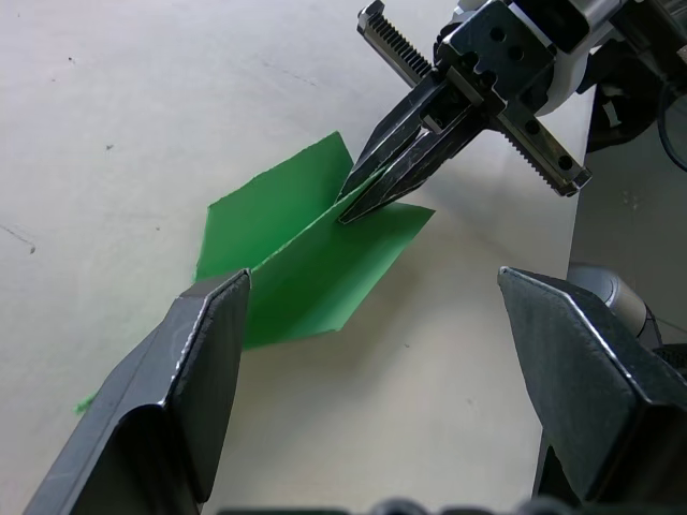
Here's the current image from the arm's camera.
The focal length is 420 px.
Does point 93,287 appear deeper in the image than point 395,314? nope
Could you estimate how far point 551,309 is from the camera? 0.080 m
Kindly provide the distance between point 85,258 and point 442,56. 0.160 m
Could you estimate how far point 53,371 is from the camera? 0.136 m
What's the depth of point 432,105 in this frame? 0.174 m
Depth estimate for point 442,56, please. 0.167 m
